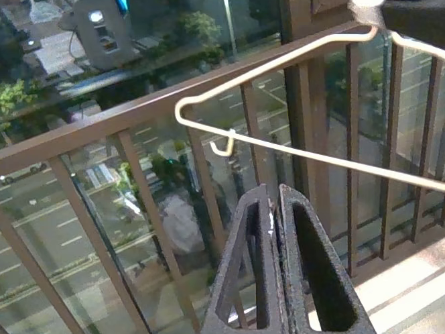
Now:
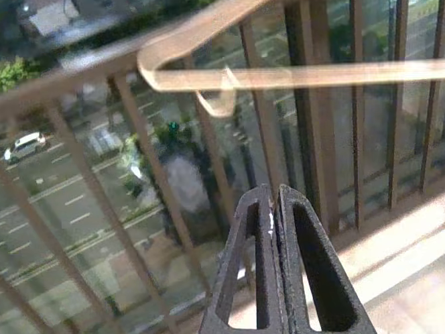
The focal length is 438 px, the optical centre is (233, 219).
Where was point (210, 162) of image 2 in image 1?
[204, 199]
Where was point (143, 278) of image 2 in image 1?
[128, 308]
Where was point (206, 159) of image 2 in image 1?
[201, 199]
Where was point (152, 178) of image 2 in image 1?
[145, 212]
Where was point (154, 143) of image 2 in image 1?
[149, 179]
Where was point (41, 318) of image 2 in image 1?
out of view
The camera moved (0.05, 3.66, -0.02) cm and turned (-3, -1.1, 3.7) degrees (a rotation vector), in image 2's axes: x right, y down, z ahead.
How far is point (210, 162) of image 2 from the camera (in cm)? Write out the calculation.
Same point in image 1: (204, 199)
Lens distortion: small
Corrected for the turn = (204, 199) rotated by (3, 1.1, -3.7) degrees = (210, 178)
Disparity in y = 178 - 162 = 16 px
Pixels from centre = 178 - 219 = -41 px
Depth = (focal length * move down - pixels from centre * move ahead) / disparity = (438 * 3.66 - (-41) * (-0.02)) / 16 = (1603.08 - 0.82) / 16 = 1602.26 / 16 = 100.1 cm
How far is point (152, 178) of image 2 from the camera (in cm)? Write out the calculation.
Same point in image 1: (145, 212)
Lens distortion: small
Corrected for the turn = (145, 212) rotated by (3, 1.1, -3.7) degrees = (153, 195)
Disparity in y = 195 - 178 = 17 px
Pixels from centre = 195 - 219 = -24 px
Depth = (focal length * move down - pixels from centre * move ahead) / disparity = (438 * 3.66 - (-24) * (-0.02)) / 17 = (1603.08 - 0.48) / 17 = 1602.6 / 17 = 94.3 cm
